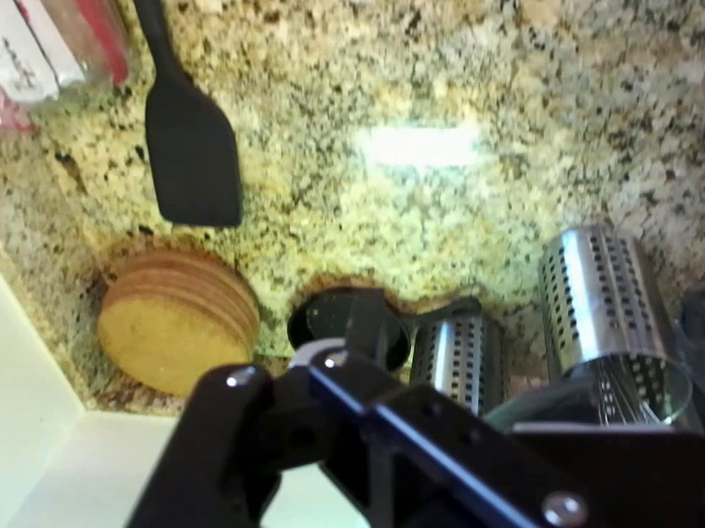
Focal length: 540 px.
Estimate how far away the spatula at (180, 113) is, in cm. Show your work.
Real size ≈ 7.9 cm
Endpoints: (145, 119), (219, 108)
Size in pixels = √((219 − 145)² + (119 − 108)²) = 75 px
Depth = focal length × real size ÷ size in pixels = 540 × 7.9 ÷ 75 = 56.9 cm
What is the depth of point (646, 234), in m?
0.583
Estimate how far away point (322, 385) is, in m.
0.108
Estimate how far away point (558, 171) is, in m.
0.545
